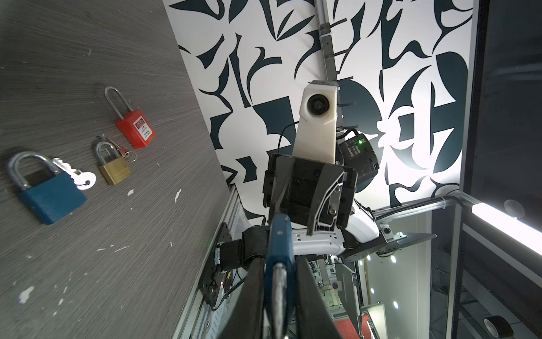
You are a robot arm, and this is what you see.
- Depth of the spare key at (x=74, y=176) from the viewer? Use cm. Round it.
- It's about 21 cm away.
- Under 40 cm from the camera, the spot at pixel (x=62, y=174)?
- Yep
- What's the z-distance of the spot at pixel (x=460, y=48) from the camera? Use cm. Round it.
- Close to 64 cm.
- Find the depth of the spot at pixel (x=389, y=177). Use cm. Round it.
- I'd say 78 cm.
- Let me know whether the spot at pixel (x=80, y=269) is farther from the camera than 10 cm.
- Yep
